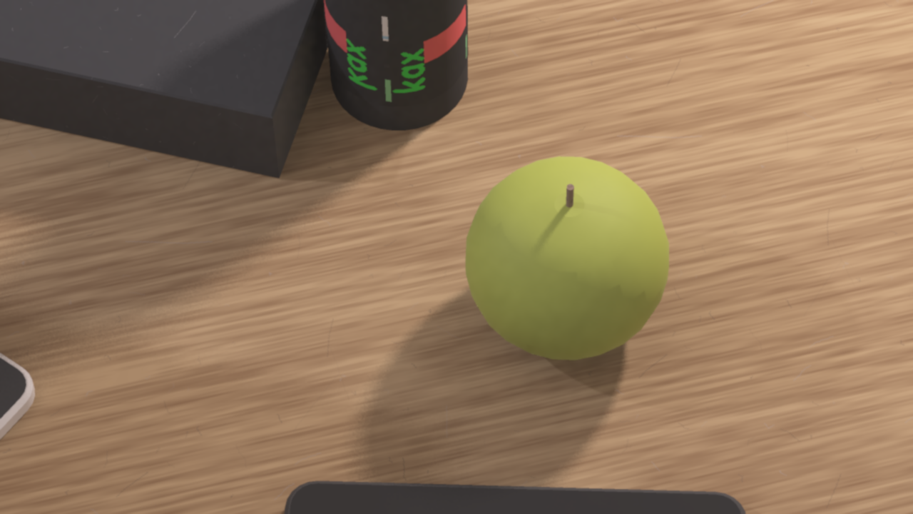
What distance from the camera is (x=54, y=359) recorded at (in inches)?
36.80

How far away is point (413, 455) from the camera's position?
2.992 feet

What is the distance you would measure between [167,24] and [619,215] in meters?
0.191

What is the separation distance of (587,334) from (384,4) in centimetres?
13.7

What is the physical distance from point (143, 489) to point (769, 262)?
9.33 inches

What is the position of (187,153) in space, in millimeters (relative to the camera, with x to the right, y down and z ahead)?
(-99, -38, 978)

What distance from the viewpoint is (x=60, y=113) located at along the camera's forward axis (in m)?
0.979

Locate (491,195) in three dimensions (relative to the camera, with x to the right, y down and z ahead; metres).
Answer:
(0.012, -0.021, 0.908)

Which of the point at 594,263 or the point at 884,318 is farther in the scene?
the point at 884,318

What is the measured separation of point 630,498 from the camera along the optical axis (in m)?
0.893

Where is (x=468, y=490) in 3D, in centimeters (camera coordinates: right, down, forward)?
(0.4, 7.8, 89.5)

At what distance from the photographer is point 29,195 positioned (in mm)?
974

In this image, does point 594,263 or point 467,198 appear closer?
point 594,263

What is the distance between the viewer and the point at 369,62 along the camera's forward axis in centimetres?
95.7

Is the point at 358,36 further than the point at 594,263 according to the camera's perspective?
Yes

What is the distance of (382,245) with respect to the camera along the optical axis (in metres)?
0.960

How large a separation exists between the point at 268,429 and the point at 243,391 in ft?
0.058

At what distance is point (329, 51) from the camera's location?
97.9cm

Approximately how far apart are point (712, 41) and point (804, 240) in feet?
0.315

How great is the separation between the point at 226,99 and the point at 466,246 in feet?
0.349

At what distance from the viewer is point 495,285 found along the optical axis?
0.895 metres
